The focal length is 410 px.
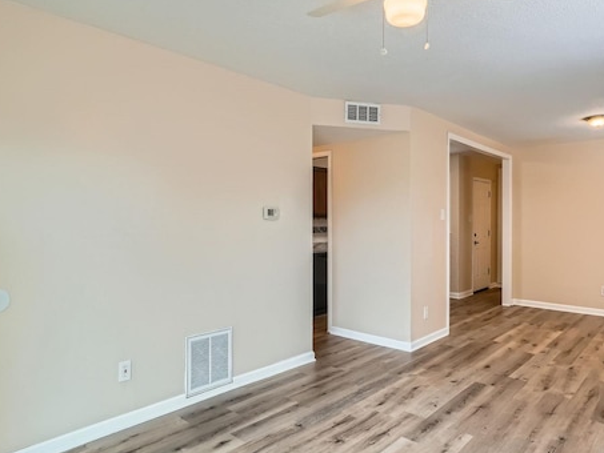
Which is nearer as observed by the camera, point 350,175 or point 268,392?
point 268,392

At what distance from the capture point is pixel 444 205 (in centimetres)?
453

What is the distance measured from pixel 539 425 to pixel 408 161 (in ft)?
8.11

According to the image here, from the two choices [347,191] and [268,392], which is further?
[347,191]

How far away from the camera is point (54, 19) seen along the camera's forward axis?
2.44 metres

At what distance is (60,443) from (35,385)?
37cm

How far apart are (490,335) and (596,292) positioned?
207 cm

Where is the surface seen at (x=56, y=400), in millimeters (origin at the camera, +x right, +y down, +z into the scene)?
(-1359, 973, 2484)

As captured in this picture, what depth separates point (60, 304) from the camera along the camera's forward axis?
2494mm

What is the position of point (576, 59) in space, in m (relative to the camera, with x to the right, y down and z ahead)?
(1.87, -1.14, 2.62)

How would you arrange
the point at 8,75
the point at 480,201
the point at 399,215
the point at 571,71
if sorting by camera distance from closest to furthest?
the point at 8,75, the point at 571,71, the point at 399,215, the point at 480,201

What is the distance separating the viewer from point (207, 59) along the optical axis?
9.77ft

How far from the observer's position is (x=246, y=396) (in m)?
3.13

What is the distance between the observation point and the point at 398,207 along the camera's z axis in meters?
4.11

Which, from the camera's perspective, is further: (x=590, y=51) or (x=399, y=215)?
(x=399, y=215)

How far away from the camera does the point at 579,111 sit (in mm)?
3881

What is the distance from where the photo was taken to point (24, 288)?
7.81 ft

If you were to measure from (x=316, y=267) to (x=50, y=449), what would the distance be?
3628 millimetres

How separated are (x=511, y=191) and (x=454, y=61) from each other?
395 cm

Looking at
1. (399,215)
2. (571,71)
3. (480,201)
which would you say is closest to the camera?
(571,71)

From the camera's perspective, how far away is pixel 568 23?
7.05 feet

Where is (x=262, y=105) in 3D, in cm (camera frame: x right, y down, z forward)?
(-31, -99, 341)

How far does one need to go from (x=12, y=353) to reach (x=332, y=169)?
131 inches
